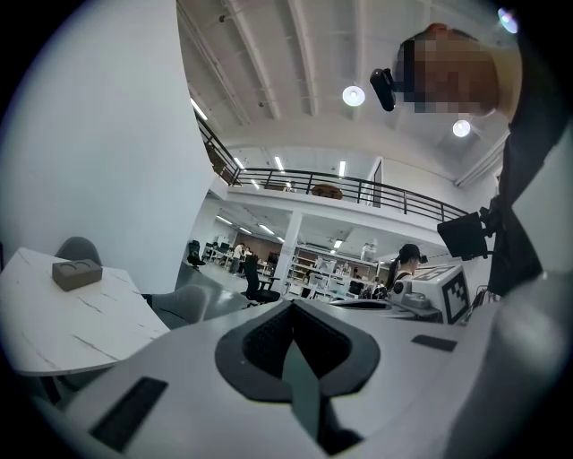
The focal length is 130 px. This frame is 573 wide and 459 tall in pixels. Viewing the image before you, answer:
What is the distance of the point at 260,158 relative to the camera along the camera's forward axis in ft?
20.369

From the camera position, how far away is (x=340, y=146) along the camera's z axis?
376.5cm

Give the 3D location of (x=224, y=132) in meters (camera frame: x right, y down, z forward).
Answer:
(-3.006, -4.670, 5.144)

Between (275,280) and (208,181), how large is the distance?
7.095ft

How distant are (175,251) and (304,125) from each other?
5.258 meters

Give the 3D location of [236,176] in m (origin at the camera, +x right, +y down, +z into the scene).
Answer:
(-1.758, -1.899, 4.242)

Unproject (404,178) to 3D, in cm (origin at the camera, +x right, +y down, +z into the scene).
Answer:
(326.0, -150.7, 300.1)

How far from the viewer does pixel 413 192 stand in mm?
2613

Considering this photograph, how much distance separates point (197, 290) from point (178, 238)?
3.422 feet

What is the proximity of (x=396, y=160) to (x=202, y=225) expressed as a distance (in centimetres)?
698.3

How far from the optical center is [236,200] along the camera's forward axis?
3807mm

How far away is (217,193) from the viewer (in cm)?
362.8

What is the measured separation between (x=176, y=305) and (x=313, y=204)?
9.831 ft

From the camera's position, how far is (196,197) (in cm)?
160.2

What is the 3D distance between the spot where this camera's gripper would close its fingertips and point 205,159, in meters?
2.121

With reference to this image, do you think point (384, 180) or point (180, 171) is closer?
point (180, 171)

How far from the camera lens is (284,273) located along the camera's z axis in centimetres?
277.6

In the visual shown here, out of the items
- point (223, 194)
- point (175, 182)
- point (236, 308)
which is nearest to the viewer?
point (175, 182)

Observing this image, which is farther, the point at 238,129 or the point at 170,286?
the point at 238,129

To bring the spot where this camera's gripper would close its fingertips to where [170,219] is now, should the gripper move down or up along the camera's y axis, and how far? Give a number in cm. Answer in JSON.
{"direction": "up", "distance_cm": 20.4}

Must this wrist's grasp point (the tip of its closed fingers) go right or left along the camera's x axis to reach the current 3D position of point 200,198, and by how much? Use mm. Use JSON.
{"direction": "left", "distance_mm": 1239}

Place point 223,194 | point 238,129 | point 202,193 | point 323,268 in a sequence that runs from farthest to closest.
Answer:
point 238,129 → point 223,194 → point 323,268 → point 202,193

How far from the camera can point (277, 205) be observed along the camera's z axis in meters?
3.384

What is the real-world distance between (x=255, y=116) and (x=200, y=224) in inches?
188.26

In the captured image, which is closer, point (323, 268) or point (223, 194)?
point (323, 268)

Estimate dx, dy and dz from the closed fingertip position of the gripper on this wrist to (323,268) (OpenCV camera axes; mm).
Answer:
(770, 758, 2804)

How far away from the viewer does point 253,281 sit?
2.291 meters
